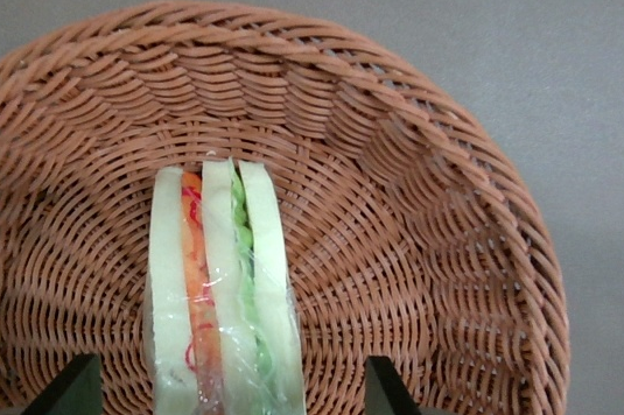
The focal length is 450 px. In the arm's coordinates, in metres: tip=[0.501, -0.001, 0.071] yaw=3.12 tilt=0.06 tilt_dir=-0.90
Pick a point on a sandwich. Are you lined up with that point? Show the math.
Sandwich: pixel (228, 342)
Spot straight below the gripper: (236, 363)
Gap right in the image: about -0.002 m
Gap up in the image: about 0.011 m
Image right, in the arm's axes = (cos(yaw), sin(yaw)) = (cos(3.12), sin(3.12)) = (-1.000, 0.022)
Image up, in the arm's axes = (-sin(yaw), cos(yaw)) = (-0.022, -1.000)
Move = gap right * image right + gap up * image up = -0.002 * (-1.000, 0.022) + 0.011 * (-0.022, -1.000) = (0.002, -0.011) m
Goal = tip + move = (0.501, -0.001) + (0.002, -0.011) = (0.503, -0.012) m
Length of the move = sqrt(0.002^2 + (-0.011)^2) = 0.011 m
Lined up (within 0.02 m)? 0.011 < 0.02, so yes
